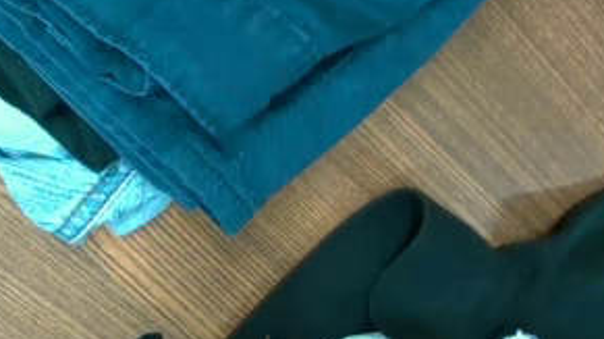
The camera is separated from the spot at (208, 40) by 182 millimeters.
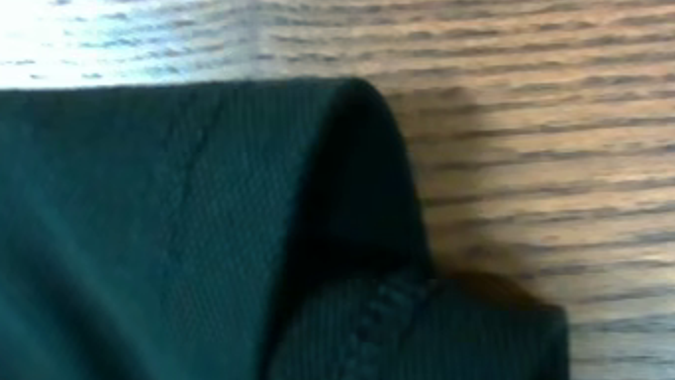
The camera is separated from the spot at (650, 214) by 85 millimeters.
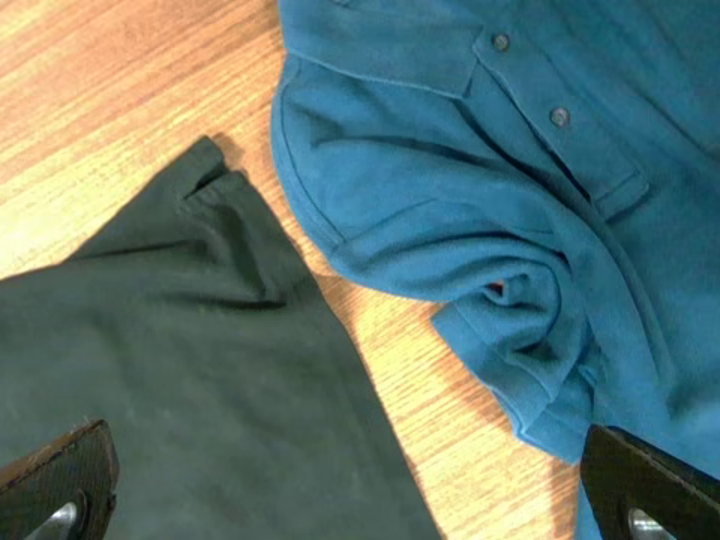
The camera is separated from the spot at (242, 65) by 323 millimeters.
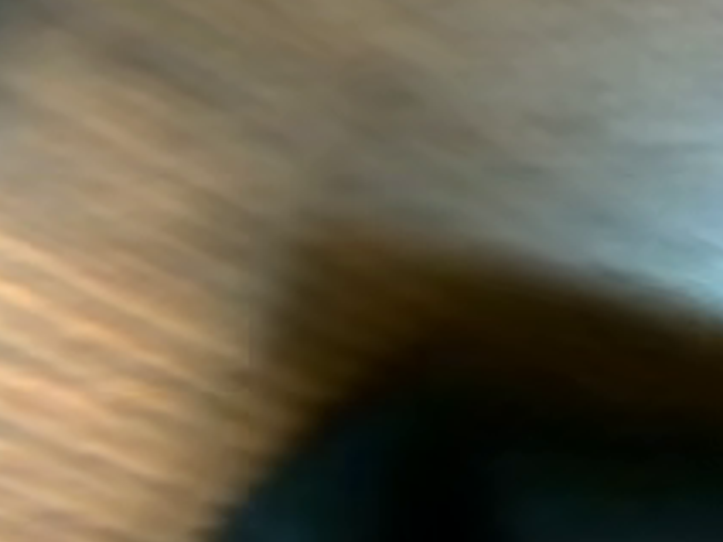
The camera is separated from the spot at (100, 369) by 80 millimeters.
